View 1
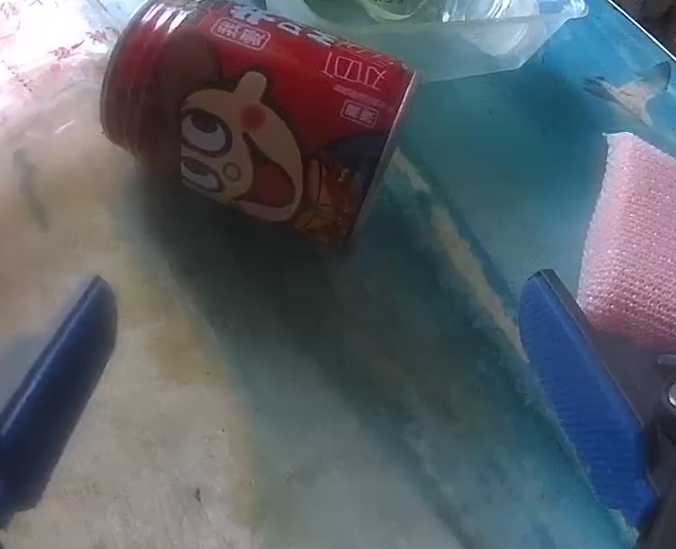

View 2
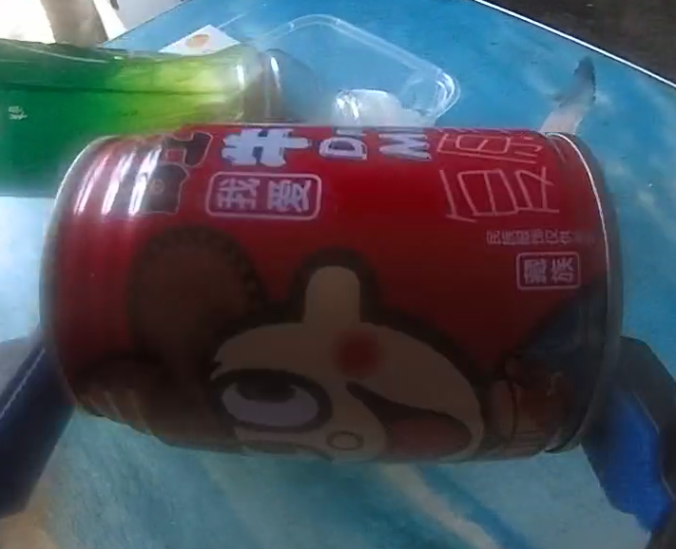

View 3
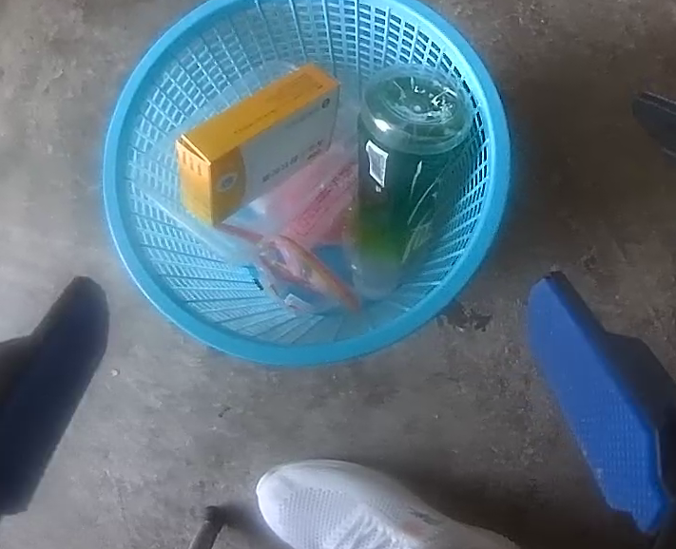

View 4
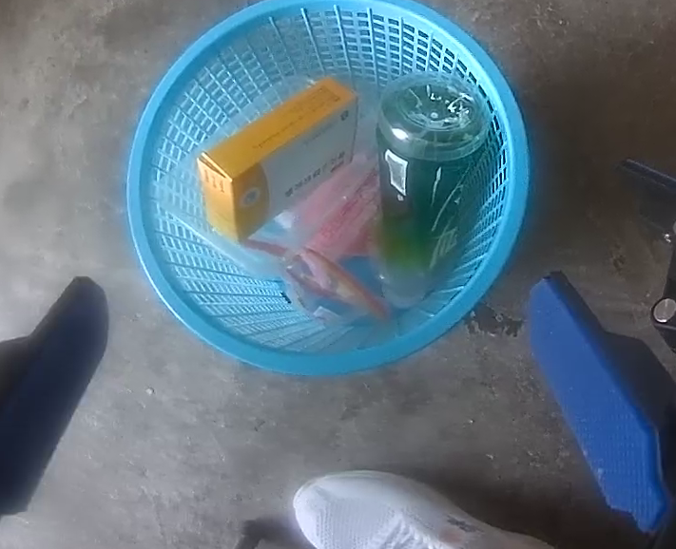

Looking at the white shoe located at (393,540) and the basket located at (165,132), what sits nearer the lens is the basket.
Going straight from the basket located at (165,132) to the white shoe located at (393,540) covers 373 millimeters.
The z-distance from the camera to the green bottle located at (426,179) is 350 millimeters.
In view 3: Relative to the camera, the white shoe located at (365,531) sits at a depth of 463 millimeters.
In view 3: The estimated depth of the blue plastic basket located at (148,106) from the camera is 364 millimeters.
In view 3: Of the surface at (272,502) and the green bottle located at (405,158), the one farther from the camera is the surface at (272,502).
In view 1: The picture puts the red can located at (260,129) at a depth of 156 millimeters.
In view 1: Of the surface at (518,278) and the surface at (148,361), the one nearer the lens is the surface at (148,361).
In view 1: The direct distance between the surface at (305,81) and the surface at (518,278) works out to 105 millimeters.
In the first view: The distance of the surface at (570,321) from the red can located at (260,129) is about 99 millimeters.
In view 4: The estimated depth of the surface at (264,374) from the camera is 546 millimeters.
